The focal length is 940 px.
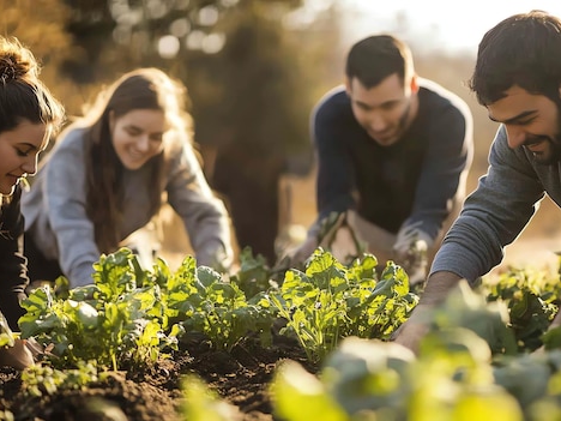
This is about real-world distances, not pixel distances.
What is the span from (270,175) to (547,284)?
9.39m

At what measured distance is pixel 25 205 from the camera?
19.2 feet

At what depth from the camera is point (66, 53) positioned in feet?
31.2

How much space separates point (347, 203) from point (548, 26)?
8.95 feet

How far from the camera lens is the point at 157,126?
16.9 feet

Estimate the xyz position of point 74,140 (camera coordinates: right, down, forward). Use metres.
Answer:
(-1.15, -0.39, 5.30)

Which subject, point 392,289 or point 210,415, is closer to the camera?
point 210,415

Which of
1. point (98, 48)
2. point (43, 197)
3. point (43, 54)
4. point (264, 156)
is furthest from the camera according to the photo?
point (264, 156)

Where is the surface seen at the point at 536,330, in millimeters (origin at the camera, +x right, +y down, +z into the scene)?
(692, 324, 2523)

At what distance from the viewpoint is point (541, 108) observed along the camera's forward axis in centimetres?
291

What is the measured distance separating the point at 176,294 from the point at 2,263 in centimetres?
96

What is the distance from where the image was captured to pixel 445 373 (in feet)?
4.96

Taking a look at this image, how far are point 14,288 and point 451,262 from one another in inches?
71.9

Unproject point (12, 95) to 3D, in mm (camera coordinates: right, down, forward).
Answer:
(-965, -415, 3416)

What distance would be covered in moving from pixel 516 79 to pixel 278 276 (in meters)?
2.31

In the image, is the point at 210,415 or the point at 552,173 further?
the point at 552,173

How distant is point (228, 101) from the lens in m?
13.7

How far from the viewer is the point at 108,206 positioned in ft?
17.8

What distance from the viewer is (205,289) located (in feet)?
11.0

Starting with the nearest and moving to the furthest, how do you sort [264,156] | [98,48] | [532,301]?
[532,301] → [98,48] → [264,156]

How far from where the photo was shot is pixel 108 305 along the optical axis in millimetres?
2835

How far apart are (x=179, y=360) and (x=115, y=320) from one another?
0.62 meters

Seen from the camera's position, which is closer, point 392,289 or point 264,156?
point 392,289
